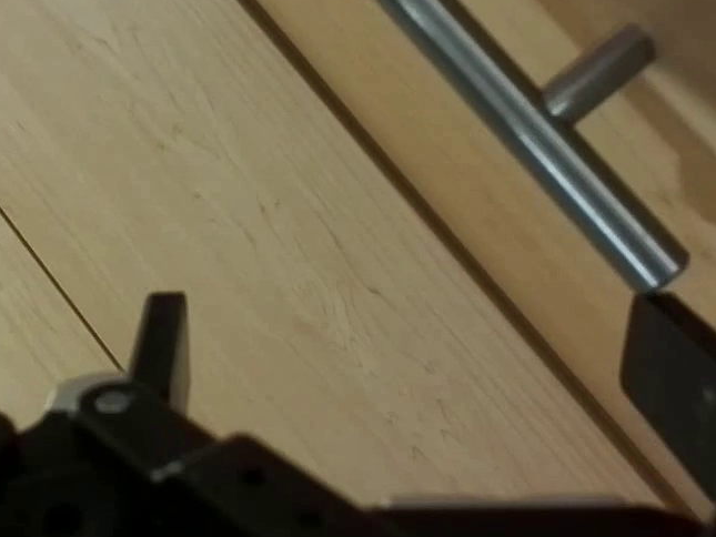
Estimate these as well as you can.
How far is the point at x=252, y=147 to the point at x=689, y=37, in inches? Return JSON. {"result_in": 10.0}
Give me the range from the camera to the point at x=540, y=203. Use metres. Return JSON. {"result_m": 0.483}
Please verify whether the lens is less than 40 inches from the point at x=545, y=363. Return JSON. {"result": true}
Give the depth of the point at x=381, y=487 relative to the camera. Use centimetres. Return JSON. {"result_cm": 54.5}
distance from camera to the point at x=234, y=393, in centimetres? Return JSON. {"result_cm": 56.4}
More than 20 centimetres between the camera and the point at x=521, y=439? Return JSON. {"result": true}
